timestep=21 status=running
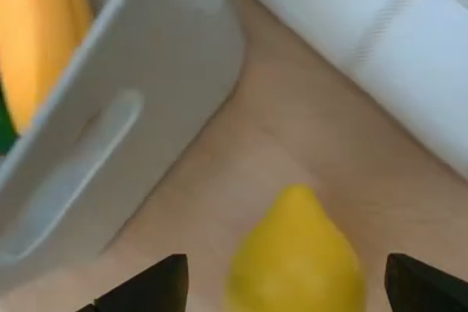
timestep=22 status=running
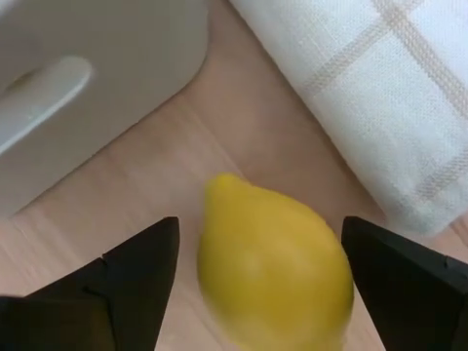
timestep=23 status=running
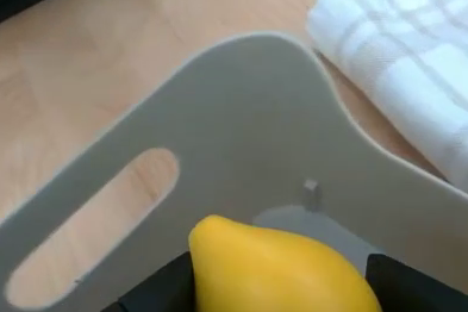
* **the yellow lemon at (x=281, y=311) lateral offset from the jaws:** Left 5 millimeters.
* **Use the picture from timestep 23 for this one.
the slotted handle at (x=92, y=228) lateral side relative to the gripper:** Left.
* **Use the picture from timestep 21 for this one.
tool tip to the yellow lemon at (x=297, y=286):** 7 millimeters.
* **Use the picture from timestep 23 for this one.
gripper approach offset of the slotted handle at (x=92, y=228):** 60 millimeters.
